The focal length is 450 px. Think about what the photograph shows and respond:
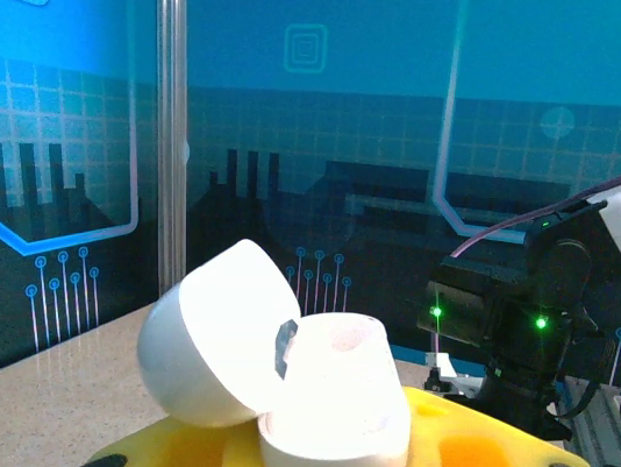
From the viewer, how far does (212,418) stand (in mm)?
63

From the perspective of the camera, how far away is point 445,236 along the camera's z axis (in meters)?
0.713

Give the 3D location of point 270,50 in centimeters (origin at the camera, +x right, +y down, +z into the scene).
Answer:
(-6.7, -31.0, 77.8)

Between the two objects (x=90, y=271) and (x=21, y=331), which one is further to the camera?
(x=90, y=271)

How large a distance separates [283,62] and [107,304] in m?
0.518

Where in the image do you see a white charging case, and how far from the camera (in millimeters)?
(333, 403), 64 millimeters

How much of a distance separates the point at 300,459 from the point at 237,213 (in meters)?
0.814

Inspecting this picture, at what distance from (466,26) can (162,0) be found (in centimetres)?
51.8

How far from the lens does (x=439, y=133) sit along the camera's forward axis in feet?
2.273

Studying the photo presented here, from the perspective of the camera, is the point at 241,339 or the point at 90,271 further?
the point at 90,271

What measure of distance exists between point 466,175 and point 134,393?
1.835 ft

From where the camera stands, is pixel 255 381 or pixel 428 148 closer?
pixel 255 381

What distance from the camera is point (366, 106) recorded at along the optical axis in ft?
2.396

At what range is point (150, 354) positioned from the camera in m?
0.063

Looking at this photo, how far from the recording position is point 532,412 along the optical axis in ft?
1.201

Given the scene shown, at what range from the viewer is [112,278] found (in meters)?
0.806

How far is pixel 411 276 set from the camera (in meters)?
0.745

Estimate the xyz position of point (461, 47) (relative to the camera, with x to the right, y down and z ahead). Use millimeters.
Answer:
(222, -274, 662)
